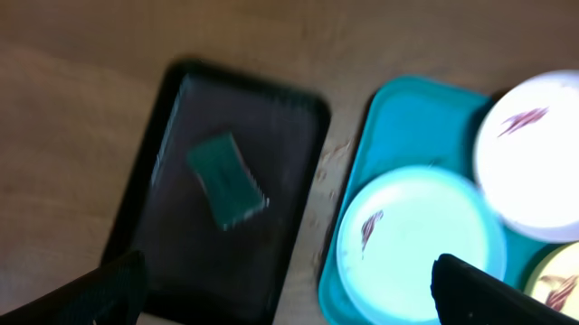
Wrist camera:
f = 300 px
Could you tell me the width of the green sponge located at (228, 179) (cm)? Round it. 6 centimeters
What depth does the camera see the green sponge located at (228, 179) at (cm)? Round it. 34 centimeters
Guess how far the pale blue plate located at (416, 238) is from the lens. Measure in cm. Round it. 34 centimeters
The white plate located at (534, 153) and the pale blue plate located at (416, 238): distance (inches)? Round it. 7 inches
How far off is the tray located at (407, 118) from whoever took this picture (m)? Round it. 0.35 meters
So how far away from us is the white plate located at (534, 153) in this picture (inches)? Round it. 13 inches
